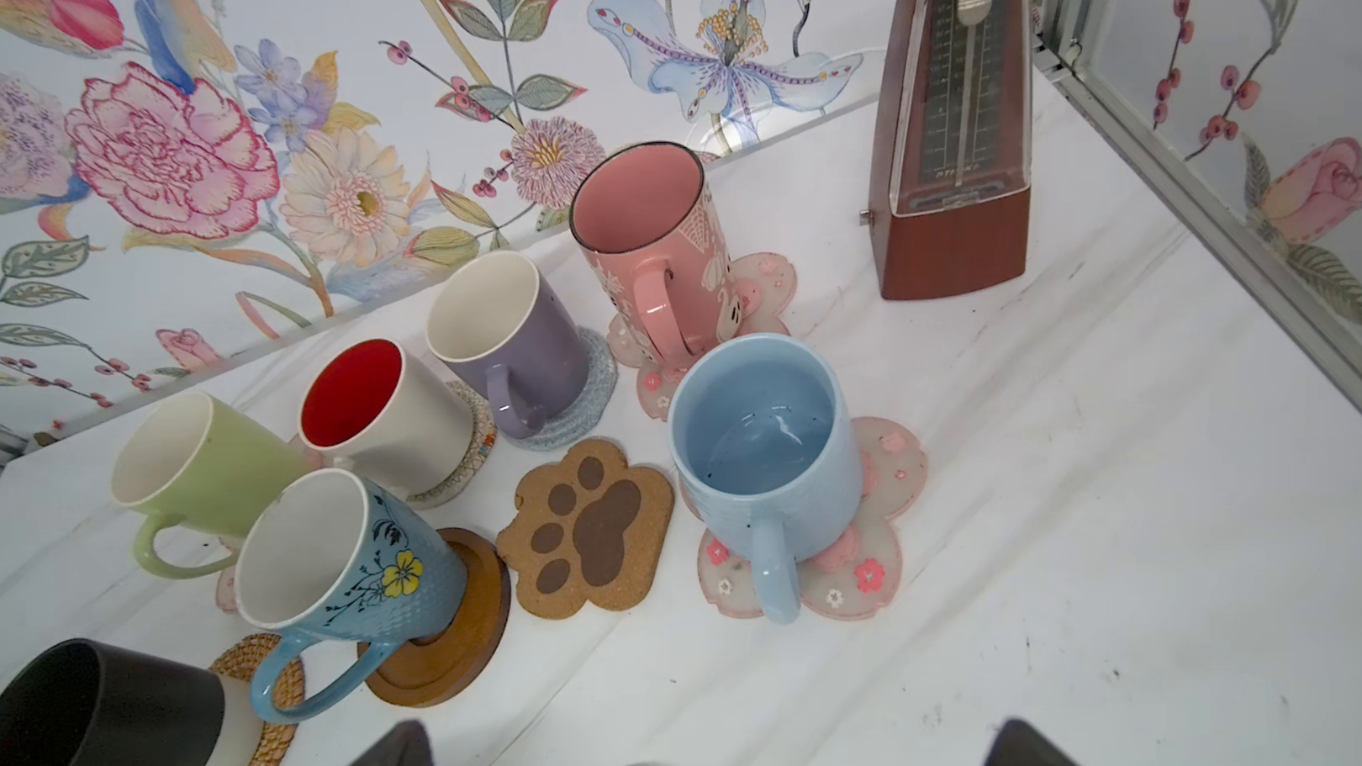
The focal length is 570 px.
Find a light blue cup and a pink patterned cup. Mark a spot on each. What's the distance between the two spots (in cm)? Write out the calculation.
Light blue cup: pixel (762, 435), depth ≈ 36.8 cm
Pink patterned cup: pixel (661, 271), depth ≈ 31.4 cm
Offset in the image plane ≈ 10.5 cm
Depth offset = 36.8 − 31.4 = 5.4 cm
Distance = √(offset in the image plane² + depth offset²) = √(10.5² + 5.4²) = 11.8 cm
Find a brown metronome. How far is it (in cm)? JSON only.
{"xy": [947, 214], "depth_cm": 34.1}
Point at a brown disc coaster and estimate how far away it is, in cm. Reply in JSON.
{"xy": [431, 670], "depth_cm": 35.9}
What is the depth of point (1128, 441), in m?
0.313
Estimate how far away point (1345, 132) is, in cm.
32.4
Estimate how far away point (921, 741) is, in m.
0.278
